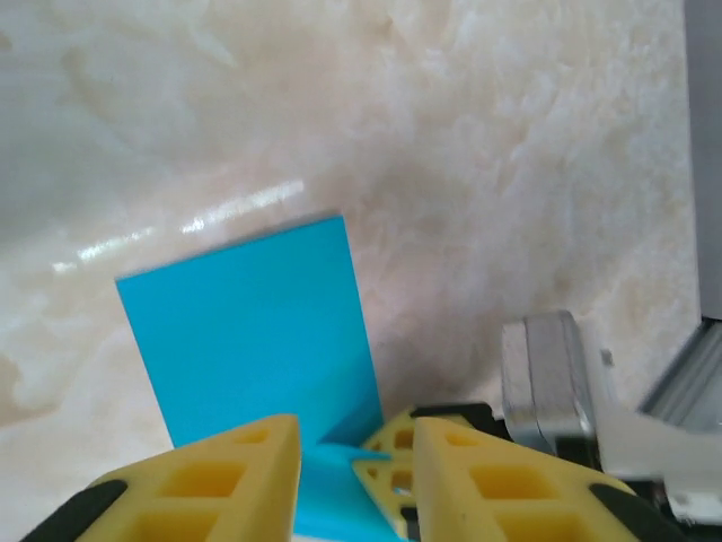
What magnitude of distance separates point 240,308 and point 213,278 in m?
0.02

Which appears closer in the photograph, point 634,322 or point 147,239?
point 147,239

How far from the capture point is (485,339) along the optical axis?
0.898ft

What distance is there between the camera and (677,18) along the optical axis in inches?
15.93

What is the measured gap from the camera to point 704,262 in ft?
1.74

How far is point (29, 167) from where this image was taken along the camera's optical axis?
13.2 centimetres

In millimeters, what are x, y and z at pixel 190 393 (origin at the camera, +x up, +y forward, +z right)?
(-45, 168, -62)

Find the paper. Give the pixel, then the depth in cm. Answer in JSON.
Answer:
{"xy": [248, 328], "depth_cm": 18.0}

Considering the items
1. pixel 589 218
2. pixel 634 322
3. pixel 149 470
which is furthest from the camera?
pixel 634 322

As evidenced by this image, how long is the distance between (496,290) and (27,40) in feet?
0.82

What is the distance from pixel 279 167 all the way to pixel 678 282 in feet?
1.55

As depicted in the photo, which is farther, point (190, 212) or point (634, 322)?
point (634, 322)

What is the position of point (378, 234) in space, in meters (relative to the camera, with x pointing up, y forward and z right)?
(0.020, 0.216, 0.012)

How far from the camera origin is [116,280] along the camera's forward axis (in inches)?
5.88

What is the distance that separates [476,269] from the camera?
26.3 centimetres

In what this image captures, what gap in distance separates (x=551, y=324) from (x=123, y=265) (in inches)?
5.51

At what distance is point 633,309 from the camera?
15.81 inches

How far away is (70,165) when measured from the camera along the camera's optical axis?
0.14 meters
